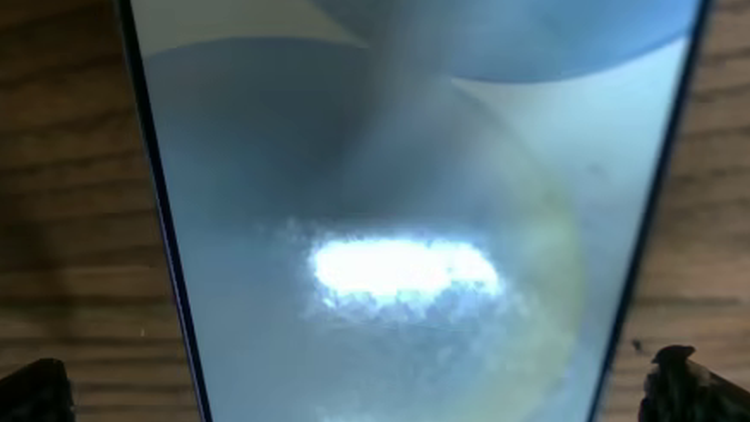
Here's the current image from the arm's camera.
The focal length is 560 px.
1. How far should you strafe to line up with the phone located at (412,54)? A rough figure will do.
1cm right.
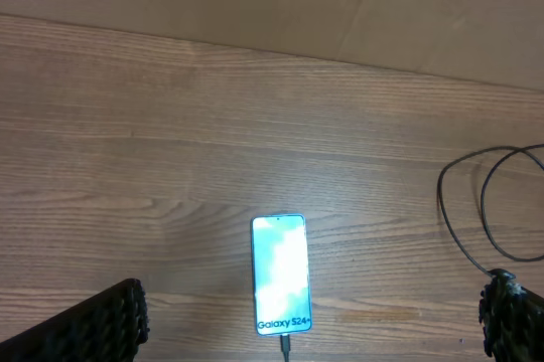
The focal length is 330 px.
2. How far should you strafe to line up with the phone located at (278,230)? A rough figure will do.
4cm left.
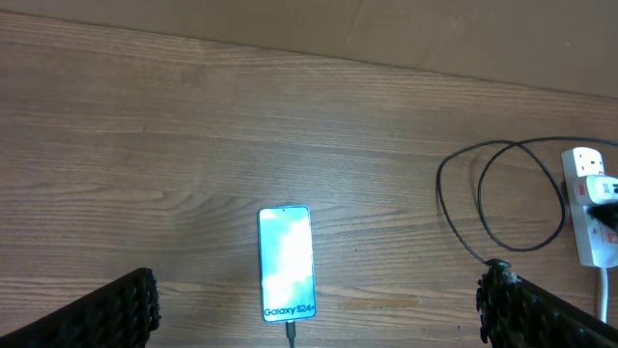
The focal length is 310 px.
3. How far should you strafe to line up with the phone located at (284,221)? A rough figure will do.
4cm left.
